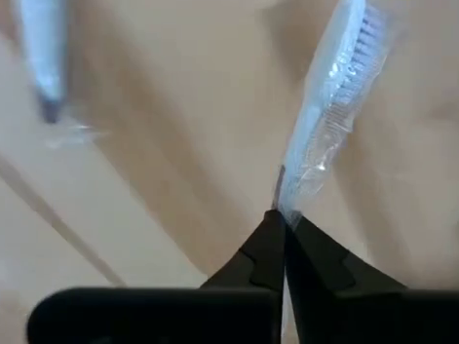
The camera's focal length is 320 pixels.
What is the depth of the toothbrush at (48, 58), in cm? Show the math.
Real size ~ 1.4 cm
Endpoints: (26, 58), (65, 58)
Size in pixels = 65 - 26 = 39 px
Depth = focal length * real size / size in pixels = 320 * 1.4 / 39 = 11.5 cm
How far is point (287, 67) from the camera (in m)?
0.13
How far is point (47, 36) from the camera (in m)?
0.11
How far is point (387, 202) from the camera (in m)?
0.17
